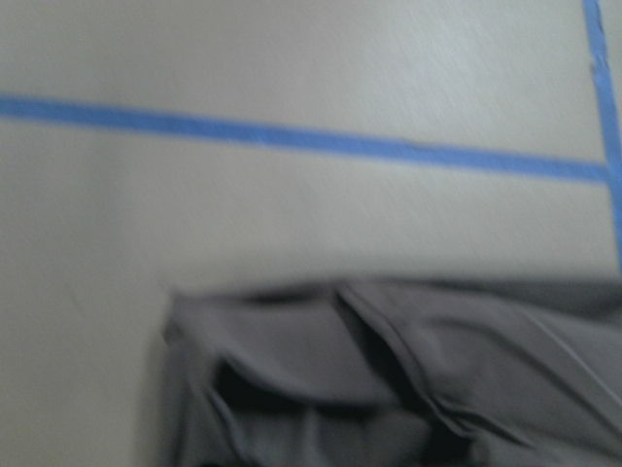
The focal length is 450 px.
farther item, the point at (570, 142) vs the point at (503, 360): the point at (570, 142)
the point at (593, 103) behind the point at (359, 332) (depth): 1.7 in
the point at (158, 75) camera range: 7.9 in
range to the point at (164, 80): 7.9 in
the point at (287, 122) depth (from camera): 8.0 in
